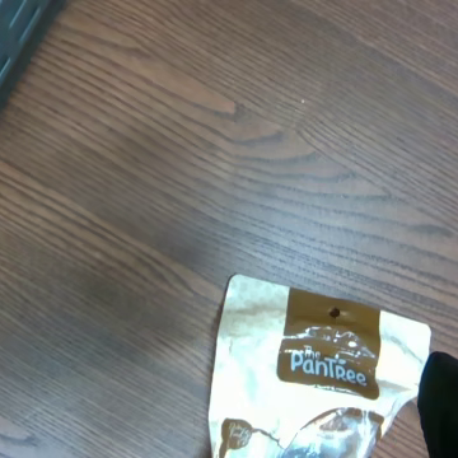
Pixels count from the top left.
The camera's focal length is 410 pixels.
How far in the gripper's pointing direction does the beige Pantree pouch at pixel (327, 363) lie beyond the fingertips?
5.6 in
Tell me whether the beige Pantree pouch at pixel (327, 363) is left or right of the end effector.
right
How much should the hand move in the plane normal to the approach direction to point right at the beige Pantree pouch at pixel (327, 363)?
right 3.6 in / down 5.2 in
